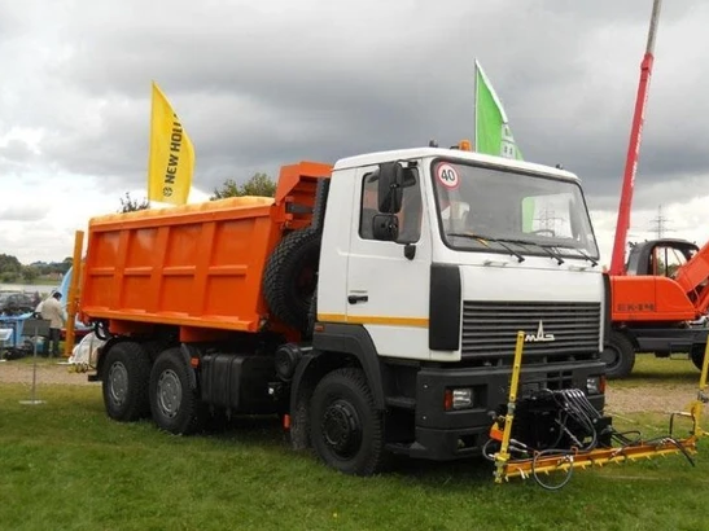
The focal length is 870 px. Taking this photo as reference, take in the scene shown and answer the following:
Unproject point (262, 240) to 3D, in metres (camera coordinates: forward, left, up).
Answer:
(8.46, 0.90, 0.25)

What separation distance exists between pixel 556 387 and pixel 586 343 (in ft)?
2.06

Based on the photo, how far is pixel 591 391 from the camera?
7613mm

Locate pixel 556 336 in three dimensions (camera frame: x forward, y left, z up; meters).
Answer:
(7.26, -1.70, -0.59)

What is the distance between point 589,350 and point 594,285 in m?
0.57

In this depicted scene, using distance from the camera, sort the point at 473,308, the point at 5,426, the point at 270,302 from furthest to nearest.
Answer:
1. the point at 5,426
2. the point at 270,302
3. the point at 473,308

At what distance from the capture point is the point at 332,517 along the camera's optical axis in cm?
624

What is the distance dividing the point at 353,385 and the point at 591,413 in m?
1.96

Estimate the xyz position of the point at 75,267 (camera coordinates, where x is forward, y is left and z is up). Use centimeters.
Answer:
(1188, 381, -3)

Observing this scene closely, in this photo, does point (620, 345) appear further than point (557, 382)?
Yes

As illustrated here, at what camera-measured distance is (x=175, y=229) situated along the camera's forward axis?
9.92 meters

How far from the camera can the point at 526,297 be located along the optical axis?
22.7ft

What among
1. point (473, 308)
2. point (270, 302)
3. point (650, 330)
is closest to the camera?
point (473, 308)

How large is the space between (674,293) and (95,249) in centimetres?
1033

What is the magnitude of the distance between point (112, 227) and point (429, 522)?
6.69 m

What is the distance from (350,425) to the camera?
23.8ft

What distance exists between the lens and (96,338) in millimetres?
12247

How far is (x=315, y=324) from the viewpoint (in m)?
7.74

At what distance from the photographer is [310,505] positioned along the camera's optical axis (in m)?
6.57

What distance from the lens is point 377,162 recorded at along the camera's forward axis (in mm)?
7327

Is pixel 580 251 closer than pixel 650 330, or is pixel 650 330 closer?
pixel 580 251

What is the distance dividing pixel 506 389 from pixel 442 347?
0.69m

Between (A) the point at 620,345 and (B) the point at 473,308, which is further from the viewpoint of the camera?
(A) the point at 620,345
